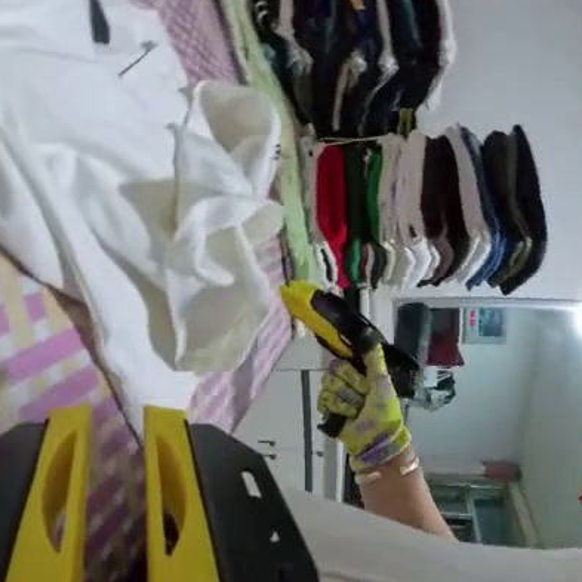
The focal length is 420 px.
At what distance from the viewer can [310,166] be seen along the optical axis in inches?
44.37

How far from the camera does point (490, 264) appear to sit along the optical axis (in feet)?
3.720

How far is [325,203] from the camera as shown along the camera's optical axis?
1104 mm

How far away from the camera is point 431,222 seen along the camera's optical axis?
1.041 meters

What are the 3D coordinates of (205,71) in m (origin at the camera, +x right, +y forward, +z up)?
(-0.116, 0.681, 0.380)

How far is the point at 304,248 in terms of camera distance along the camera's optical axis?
42.66 inches

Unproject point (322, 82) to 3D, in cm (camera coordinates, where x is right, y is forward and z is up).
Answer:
(12.5, 119.0, 59.9)

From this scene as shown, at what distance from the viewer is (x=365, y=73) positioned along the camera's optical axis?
1.160m

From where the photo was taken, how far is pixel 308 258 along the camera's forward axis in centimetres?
109.1

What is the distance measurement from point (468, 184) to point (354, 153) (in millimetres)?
295

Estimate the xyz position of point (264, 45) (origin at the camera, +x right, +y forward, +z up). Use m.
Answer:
(-0.019, 1.030, 0.636)

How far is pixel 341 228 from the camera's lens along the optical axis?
109.7 centimetres

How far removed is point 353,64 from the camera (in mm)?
1123
